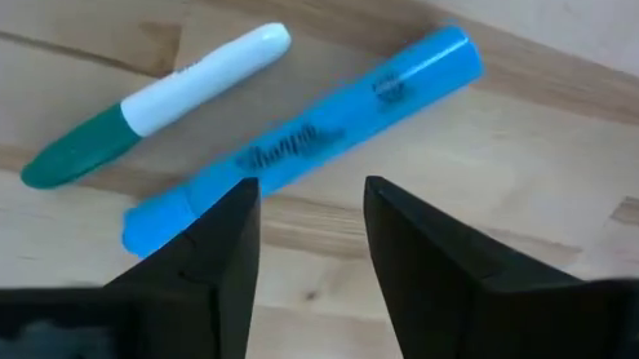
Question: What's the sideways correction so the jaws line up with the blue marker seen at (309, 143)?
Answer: I'd say 3mm to the left.

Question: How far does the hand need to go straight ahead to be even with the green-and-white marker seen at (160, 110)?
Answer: The green-and-white marker seen at (160, 110): 15mm.

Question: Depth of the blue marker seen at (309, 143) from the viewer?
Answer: 120mm.

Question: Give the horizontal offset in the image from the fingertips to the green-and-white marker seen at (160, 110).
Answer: It comes to 44mm to the left.

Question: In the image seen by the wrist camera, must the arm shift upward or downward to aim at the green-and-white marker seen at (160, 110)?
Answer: Up from the camera's view.

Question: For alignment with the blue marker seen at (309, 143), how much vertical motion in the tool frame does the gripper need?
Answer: You need 9mm up.

